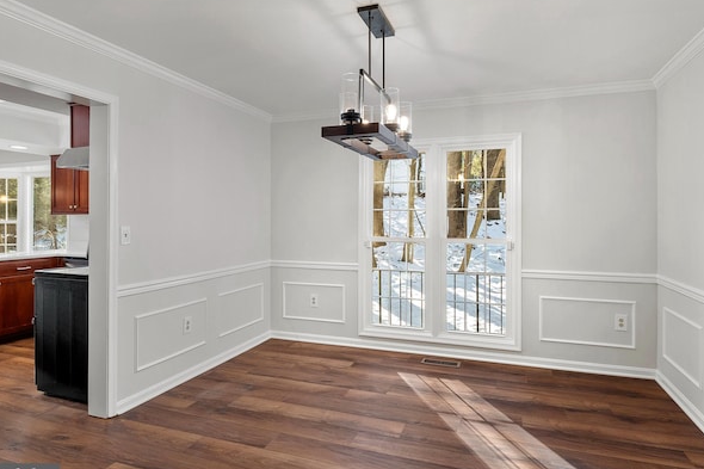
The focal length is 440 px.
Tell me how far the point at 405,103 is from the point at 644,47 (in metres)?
1.73

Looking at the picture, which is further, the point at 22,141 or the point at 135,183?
the point at 22,141

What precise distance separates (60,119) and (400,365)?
4.86 metres

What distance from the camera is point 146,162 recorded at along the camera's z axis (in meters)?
3.33

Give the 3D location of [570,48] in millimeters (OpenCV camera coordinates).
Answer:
(1517, -1289, 3012)

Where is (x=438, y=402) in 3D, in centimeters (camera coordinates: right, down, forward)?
(65, 126, 326)

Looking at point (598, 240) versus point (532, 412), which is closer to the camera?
point (532, 412)

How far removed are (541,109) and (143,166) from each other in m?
3.43

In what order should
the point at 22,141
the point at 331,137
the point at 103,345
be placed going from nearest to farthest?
the point at 331,137 < the point at 103,345 < the point at 22,141

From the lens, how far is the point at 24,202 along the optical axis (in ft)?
21.0

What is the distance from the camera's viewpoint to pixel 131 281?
3.22 meters

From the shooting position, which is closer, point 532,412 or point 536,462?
point 536,462

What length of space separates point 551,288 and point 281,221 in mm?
2897

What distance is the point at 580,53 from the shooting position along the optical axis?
122 inches

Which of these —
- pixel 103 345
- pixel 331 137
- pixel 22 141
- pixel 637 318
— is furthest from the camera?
pixel 22 141

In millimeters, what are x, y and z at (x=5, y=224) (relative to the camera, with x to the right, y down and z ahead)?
(-4930, -135, 6310)

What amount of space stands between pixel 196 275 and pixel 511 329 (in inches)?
117

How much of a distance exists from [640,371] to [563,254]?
3.83 feet

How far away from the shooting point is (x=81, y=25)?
8.85 ft

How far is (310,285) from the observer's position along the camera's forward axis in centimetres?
487

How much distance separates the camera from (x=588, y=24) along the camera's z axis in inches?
104

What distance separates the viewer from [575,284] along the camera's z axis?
3.92 m

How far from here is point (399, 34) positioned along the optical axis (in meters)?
2.78
